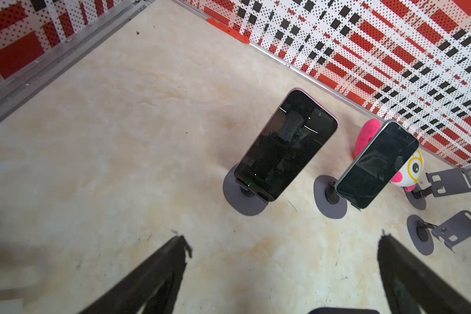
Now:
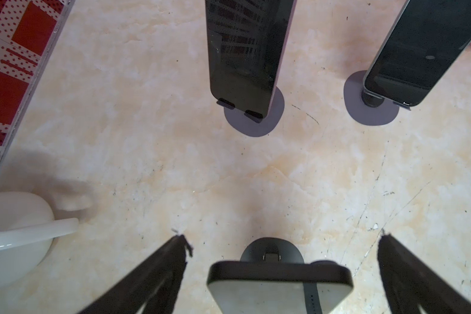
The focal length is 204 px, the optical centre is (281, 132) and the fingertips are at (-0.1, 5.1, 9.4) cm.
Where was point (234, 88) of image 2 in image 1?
[257, 173]
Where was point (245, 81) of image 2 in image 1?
[270, 170]
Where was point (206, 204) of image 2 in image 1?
[193, 285]
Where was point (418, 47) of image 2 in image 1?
[370, 172]
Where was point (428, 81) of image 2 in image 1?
[373, 192]
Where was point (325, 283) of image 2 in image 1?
out of view
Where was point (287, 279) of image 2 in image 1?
out of view
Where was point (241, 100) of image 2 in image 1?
[256, 182]
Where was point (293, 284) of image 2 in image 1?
out of view
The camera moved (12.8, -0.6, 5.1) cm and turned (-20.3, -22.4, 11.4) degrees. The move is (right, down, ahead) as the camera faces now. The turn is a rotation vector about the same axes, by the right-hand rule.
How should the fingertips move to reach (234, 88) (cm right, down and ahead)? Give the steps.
Match in image 1: (257, 173)
Lens distortion: small
Without the rotation = (257, 173) rotated by (20.3, 22.4, -11.4) degrees = (340, 95)
Parallax in x = 340 − 234 = 106 px
Pixels from centre = 340 − 281 = 59 px
Depth = (focal length × move right − pixels from centre × move ahead) ÷ parallax = (204 × 12.8 − 59 × 5.1) ÷ 106 = (2611.2 − 300.9) ÷ 106 = 2310.3 ÷ 106 = 21.8 cm
Right of the camera ≈ -5.1 cm
Down from the camera ≈ -4.4 cm
From the fingertips = (right, down, depth) − fingertips = (-5.1, -4.4, 21.8) − (-0.1, 5.1, 9.4) = (-5.0, -9.5, 12.4) cm
Is that point where the fingertips would close? no
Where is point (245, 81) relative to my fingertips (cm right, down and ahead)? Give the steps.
Match in image 1: (270, 170)
Lens distortion: small
Without the rotation = (270, 170) rotated by (20.3, 22.4, -11.4) degrees = (354, 90)
Parallax in x = 354 − 245 = 109 px
Pixels from centre = 354 − 281 = 73 px
Depth = (focal length × move right − pixels from centre × move ahead) ÷ parallax = (204 × 12.8 − 73 × 5.1) ÷ 109 = (2611.2 − 372.3) ÷ 109 = 2238.9 ÷ 109 = 20.5 cm
Right of the camera ≈ -3.7 cm
Down from the camera ≈ -4.8 cm
From the fingertips = (right, down, depth) − fingertips = (-3.7, -4.8, 20.5) − (-0.1, 5.1, 9.4) = (-3.6, -9.9, 11.1) cm
Is that point where the fingertips would close? no
